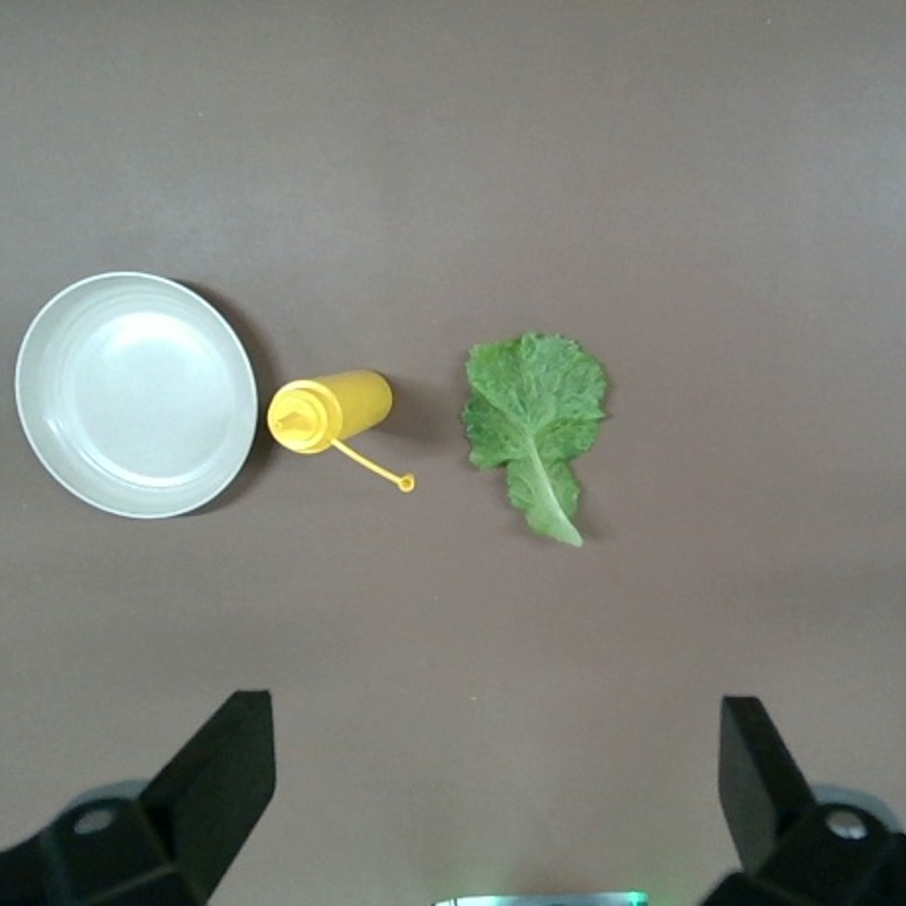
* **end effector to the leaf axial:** 440 mm
